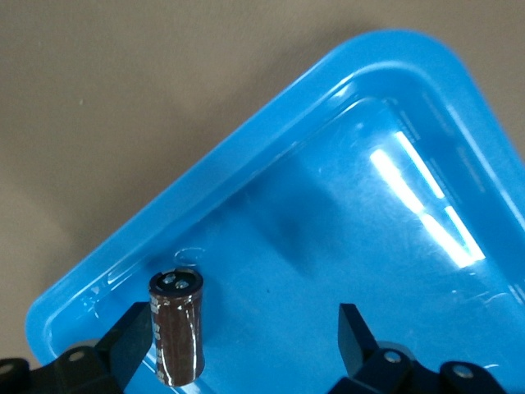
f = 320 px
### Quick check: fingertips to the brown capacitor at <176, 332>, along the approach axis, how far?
Around 0.6 cm forward.

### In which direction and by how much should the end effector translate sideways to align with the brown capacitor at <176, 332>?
3.7 cm to the left.

